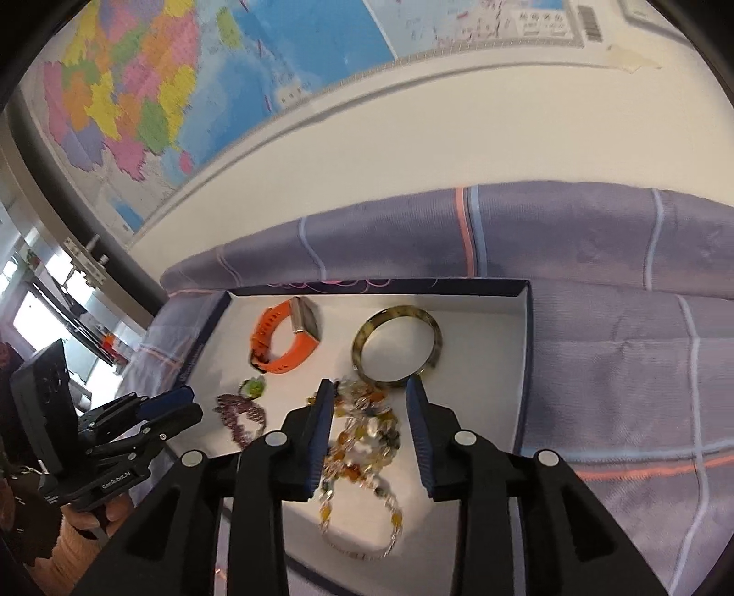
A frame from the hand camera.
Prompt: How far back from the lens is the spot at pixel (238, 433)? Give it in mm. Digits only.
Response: 199

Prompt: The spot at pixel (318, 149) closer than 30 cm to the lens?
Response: Yes.

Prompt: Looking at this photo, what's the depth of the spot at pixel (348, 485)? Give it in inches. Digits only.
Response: 5.7

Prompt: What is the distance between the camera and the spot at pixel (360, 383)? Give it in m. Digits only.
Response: 0.174

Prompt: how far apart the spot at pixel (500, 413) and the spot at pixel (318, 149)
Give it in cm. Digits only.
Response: 24.4

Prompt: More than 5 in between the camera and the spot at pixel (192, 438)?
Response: Yes.

